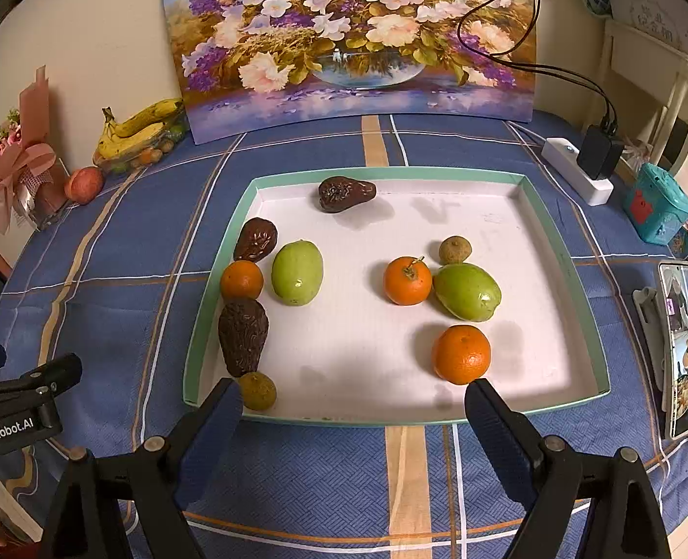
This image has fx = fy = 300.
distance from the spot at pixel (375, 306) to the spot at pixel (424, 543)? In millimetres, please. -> 174
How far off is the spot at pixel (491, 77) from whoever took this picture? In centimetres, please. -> 35.8
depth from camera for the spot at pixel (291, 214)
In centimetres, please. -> 29.7
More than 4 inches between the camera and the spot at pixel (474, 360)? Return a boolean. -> true
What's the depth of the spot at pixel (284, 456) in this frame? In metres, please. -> 0.167
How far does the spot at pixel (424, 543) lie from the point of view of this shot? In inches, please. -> 4.9
